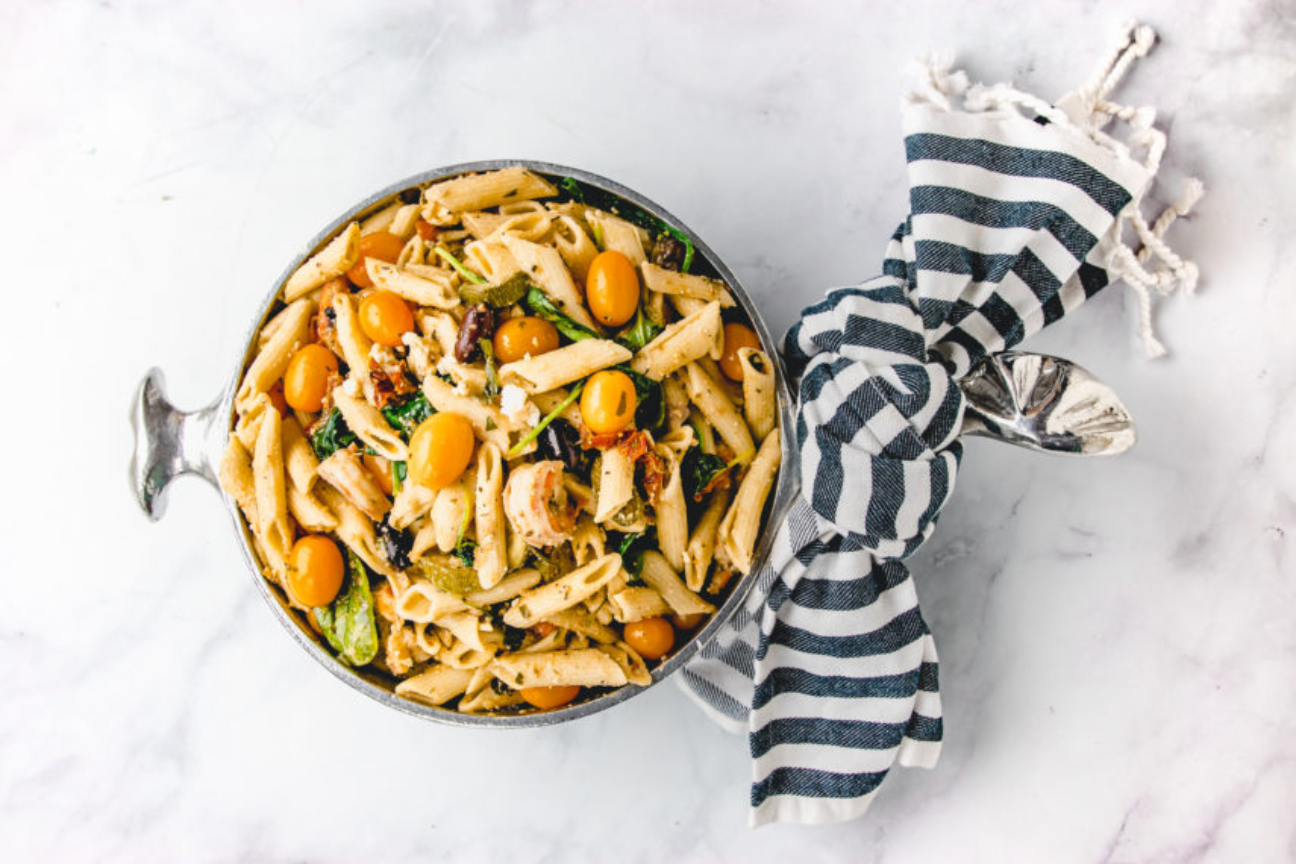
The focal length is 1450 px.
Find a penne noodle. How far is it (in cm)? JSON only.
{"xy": [272, 487], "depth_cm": 55.9}
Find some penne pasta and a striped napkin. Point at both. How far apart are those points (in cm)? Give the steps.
Penne pasta: pixel (749, 507), depth ≈ 56.4 cm
Striped napkin: pixel (905, 419), depth ≈ 55.5 cm
Difference in the image plane ≈ 6.8 cm
Depth difference = 56.4 - 55.5 = 0.9 cm
Straight-line distance = sqrt(difference in the image plane^2 + depth difference^2) = sqrt(6.8^2 + 0.9^2) = 6.9 cm
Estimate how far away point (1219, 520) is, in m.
0.638
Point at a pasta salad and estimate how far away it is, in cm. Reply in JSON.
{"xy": [507, 444], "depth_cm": 54.4}
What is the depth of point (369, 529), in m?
0.559
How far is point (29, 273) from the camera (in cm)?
68.1
